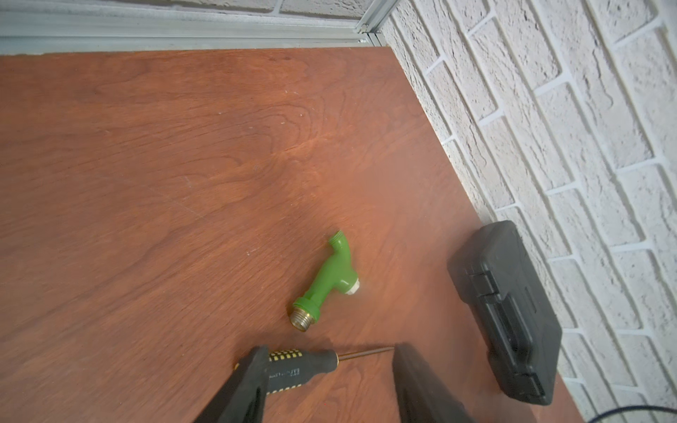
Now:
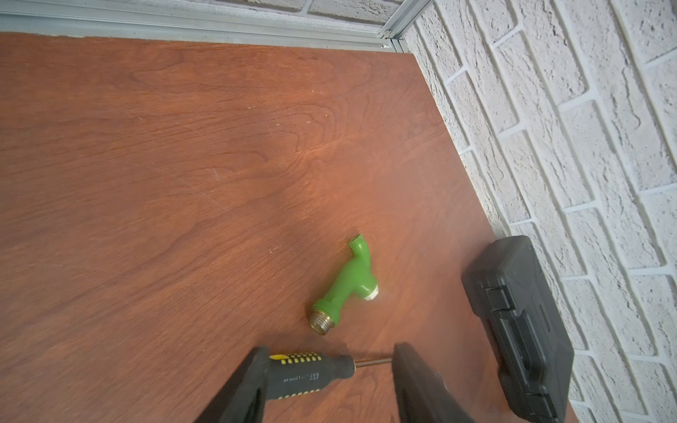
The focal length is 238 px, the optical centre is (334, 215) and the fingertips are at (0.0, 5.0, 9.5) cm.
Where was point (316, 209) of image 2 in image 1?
[293, 209]
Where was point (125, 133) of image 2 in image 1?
[92, 147]
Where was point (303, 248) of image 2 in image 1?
[282, 248]
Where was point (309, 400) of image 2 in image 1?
[294, 395]
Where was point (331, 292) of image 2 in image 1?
[311, 289]
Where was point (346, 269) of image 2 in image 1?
[326, 265]
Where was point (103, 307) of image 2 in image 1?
[77, 320]
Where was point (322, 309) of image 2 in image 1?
[302, 306]
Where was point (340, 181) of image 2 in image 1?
[318, 179]
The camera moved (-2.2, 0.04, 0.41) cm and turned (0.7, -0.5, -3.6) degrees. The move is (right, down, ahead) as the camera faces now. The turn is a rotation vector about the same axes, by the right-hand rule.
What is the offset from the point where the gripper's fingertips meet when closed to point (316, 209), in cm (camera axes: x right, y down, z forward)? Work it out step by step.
Same point in image 1: (293, 209)
Lens distortion: small
Without the rotation = (293, 209) rotated by (-0.7, 0.5, 3.6) degrees = (296, 209)
Parallax in x = 296 − 316 = -20 px
Pixels from centre = 296 − 334 = -38 px
Depth = (focal length × move right − pixels from centre × move ahead) / parallax = (238 × (-2.2) − (-38) × 0.41) / (-20) = (-523.6 − (-15.58)) / (-20) = -508.02 / (-20) = 25.4 cm
Right of the camera = (x − centre x) × depth / focal length = (316 − 334) × 25.4 / 238 = -1.9 cm
Down from the camera = (y − centre y) × depth / focal length = (209 − 215) × 25.4 / 238 = -0.6 cm
Offset = (right, down, depth) − fingertips = (-1.9, -0.6, 25.4) − (0.0, 5.0, 9.5) = (-1.9, -5.6, 15.9) cm
Between the fingers? no
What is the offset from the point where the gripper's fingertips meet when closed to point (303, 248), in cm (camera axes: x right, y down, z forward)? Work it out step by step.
Same point in image 1: (282, 248)
Lens distortion: small
Without the rotation = (282, 248) rotated by (-0.7, 0.5, 3.6) degrees = (282, 248)
Parallax in x = 282 − 303 = -21 px
Pixels from centre = 282 − 334 = -52 px
Depth = (focal length × move right − pixels from centre × move ahead) / parallax = (238 × (-2.2) − (-52) × 0.41) / (-21) = (-523.6 − (-21.32)) / (-21) = -502.28 / (-21) = 23.9 cm
Right of the camera ≈ -3.1 cm
Down from the camera ≈ 3.1 cm
Offset = (right, down, depth) − fingertips = (-3.1, 3.1, 23.9) − (0.0, 5.0, 9.5) = (-3.1, -1.9, 14.4) cm
Between the fingers? no
